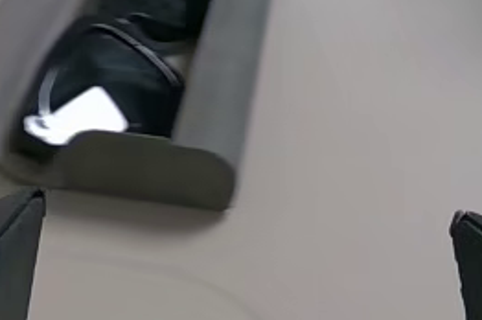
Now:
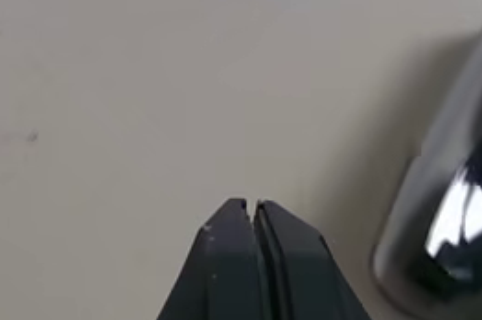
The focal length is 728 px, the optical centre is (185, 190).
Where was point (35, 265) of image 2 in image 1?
out of view
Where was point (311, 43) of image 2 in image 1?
out of view
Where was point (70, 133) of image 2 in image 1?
out of view
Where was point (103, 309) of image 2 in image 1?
out of view
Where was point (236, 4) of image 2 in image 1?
out of view
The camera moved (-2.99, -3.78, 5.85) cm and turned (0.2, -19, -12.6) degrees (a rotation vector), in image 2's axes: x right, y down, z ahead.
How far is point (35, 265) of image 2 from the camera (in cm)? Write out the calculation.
In image 1: out of view, so can't triangulate
Depth by eye ≈ 22.2 cm
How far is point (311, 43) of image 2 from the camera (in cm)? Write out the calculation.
In image 1: out of view, so can't triangulate
Depth by eye ≈ 29.4 cm
